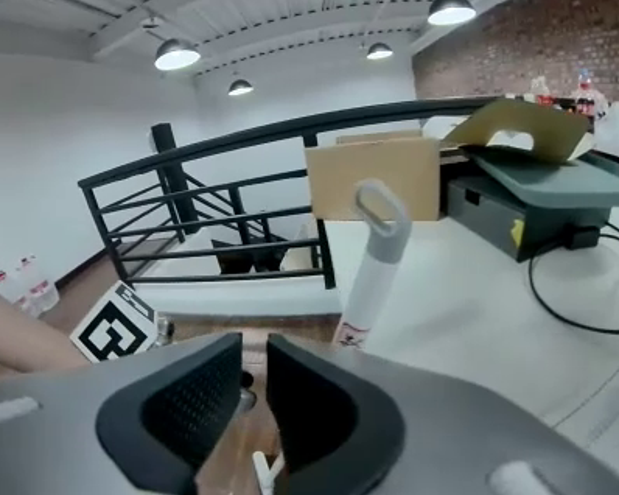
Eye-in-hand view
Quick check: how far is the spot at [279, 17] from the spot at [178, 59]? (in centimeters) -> 251 centimeters
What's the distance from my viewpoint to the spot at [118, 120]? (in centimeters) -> 245 centimeters
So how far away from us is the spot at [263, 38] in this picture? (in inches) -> 125 inches
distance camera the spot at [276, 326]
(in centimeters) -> 127 centimeters
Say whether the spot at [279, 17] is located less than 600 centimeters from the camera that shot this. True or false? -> true
